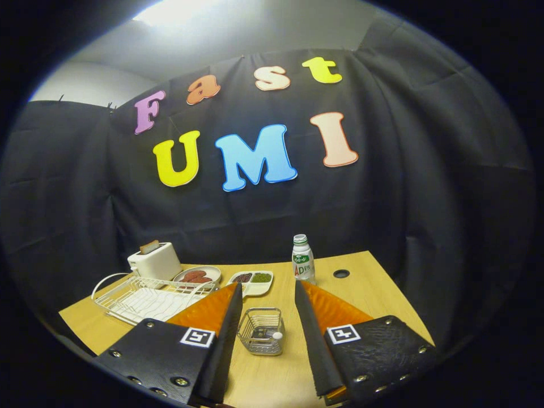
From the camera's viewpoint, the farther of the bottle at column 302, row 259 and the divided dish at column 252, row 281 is the divided dish.
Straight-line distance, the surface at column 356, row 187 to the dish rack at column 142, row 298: 99.6 centimetres.
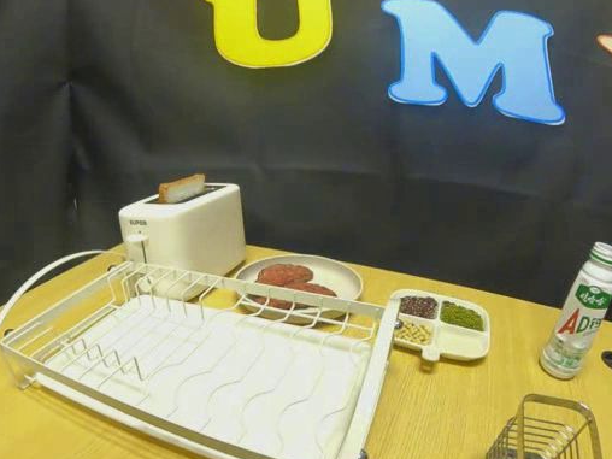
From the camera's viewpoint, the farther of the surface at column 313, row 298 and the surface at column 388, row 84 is the surface at column 388, row 84.
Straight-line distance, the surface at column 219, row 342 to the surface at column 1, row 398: 29.1 centimetres.
